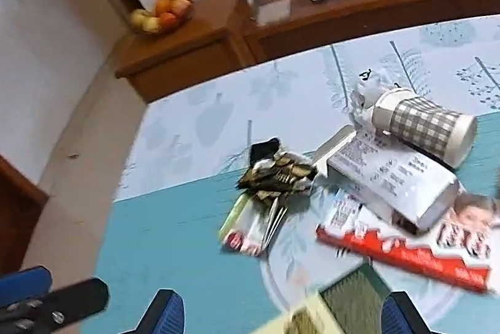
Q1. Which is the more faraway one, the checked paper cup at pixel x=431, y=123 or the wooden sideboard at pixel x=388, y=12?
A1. The wooden sideboard lies farther out.

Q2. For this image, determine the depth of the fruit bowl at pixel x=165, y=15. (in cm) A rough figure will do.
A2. 128 centimeters or so.

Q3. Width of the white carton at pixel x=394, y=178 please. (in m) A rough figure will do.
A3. I'd estimate 0.07 meters.

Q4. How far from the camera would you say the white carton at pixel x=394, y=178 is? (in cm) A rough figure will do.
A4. Roughly 32 centimeters from the viewpoint.

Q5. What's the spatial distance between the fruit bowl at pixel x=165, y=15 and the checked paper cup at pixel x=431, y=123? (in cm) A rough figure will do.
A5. Looks like 130 centimeters.

